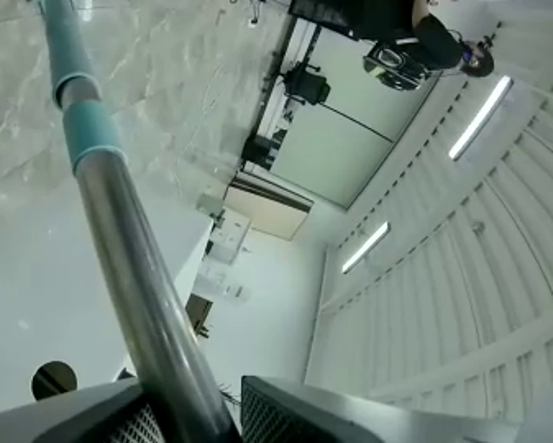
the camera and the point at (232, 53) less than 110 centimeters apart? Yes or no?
No.
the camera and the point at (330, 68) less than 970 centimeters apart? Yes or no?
Yes.
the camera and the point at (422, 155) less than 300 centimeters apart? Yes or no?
No.
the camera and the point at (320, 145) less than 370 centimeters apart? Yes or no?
No.
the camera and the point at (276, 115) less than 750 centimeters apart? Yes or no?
Yes.
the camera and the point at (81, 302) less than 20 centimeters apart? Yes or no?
No.
